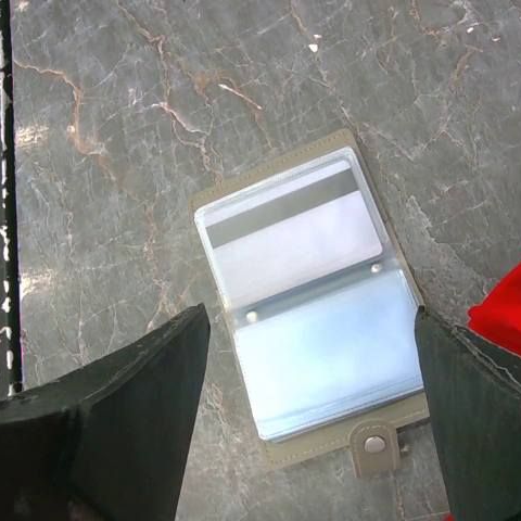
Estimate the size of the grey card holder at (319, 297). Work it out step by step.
True span ≈ 17.3 cm
Edge pixels: (277, 157), (369, 472)
Span in pixels = √((369 − 277)² + (472 − 157)²) = 328 px
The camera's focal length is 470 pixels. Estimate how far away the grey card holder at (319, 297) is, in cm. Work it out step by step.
Distance from the camera = focal length × true span / span in pixels = 470 × 17.3 / 328 = 24.8 cm
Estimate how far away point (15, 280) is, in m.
0.292
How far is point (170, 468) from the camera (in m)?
0.111
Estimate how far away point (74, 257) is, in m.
0.287
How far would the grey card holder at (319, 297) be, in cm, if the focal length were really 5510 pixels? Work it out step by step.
Distance from the camera = focal length × true span / span in pixels = 5510 × 17.3 / 328 = 290.6 cm
